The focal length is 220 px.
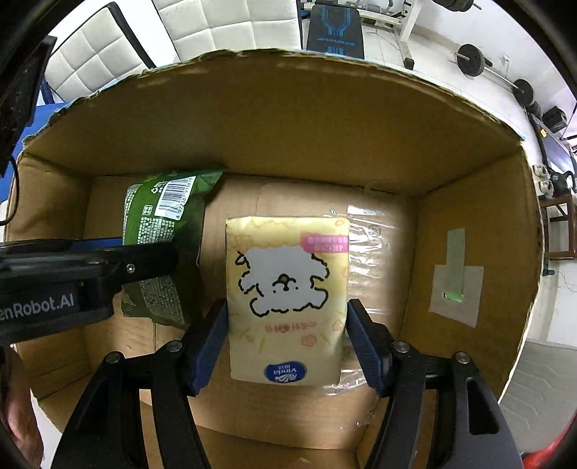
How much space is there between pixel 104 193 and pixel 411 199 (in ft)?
0.92

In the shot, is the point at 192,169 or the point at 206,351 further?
the point at 192,169

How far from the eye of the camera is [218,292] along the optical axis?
0.16 metres

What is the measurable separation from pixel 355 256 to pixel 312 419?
154 millimetres

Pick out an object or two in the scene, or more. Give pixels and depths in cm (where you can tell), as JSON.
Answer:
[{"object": "open cardboard box", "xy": [468, 201]}, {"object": "yellow tissue pack", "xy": [288, 299], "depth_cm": 11.0}]

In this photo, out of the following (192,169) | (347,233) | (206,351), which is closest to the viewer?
(206,351)

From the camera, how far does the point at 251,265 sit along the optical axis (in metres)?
0.11

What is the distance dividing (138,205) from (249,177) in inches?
3.28

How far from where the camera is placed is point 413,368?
61mm

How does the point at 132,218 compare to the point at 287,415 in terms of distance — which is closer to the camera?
the point at 132,218

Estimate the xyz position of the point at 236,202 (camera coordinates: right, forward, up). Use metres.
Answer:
(-0.039, 0.161, 0.031)

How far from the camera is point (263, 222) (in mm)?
113

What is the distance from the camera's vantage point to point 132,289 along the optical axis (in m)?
0.12

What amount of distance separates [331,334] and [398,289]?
81 millimetres

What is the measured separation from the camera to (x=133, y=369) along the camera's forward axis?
0.198 ft

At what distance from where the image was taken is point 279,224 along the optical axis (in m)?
0.11

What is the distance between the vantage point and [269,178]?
16.1 centimetres

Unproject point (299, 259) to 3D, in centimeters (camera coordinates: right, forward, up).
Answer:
(0.6, 11.0, -0.8)
